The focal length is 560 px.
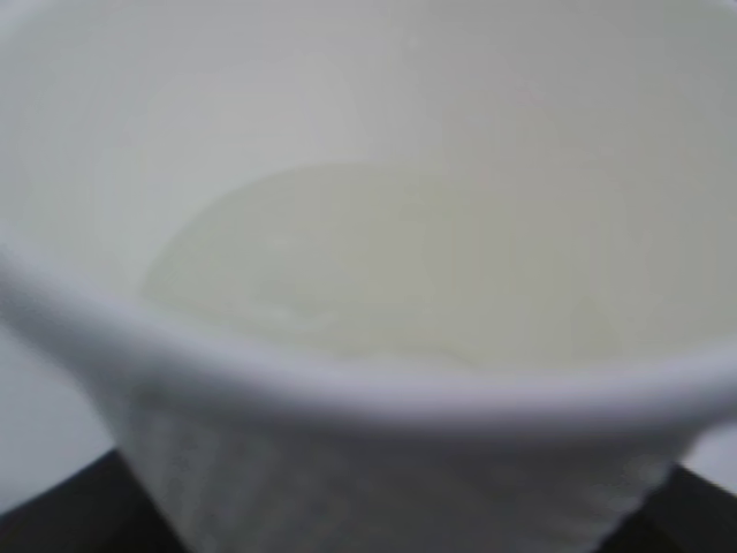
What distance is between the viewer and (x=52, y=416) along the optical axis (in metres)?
0.22

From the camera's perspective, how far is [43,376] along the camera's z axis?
230 mm

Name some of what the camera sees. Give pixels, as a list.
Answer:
- cup [380,380]
- water [380,271]

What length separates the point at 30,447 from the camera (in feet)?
0.67
